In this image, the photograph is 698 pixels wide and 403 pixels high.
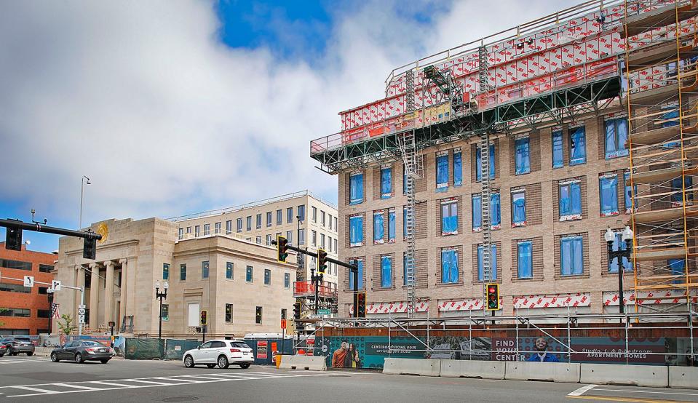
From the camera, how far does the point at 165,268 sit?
2611 inches

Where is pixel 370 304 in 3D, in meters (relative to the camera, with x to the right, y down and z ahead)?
(1.52, 7.41, 46.44)

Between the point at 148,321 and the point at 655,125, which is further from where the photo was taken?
the point at 148,321

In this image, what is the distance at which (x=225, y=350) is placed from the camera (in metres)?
32.8

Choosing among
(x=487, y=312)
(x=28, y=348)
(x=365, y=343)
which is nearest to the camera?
(x=365, y=343)

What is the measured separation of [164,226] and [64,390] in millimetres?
48049

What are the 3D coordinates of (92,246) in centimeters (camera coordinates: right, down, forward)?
(-1195, 209, 3009)

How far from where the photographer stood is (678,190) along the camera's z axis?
33469 mm

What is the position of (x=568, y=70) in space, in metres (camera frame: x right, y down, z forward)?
(13.35, -8.01, 39.31)

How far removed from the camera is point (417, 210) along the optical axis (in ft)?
149

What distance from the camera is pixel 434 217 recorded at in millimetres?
44375

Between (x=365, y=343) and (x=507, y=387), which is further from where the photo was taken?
(x=365, y=343)

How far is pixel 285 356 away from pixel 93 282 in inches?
1744

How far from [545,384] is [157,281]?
157 feet

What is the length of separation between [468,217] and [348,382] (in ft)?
73.1

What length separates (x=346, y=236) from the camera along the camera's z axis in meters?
49.3

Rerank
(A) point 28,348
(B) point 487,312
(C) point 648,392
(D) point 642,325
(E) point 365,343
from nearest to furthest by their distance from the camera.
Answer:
(C) point 648,392 < (D) point 642,325 < (E) point 365,343 < (B) point 487,312 < (A) point 28,348

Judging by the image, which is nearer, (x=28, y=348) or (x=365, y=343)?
(x=365, y=343)

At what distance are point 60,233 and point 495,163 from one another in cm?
2639

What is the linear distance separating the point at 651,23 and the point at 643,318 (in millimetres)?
16223

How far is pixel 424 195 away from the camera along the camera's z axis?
45.2 meters

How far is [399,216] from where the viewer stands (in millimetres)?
46250

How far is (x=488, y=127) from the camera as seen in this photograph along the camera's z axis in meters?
41.2
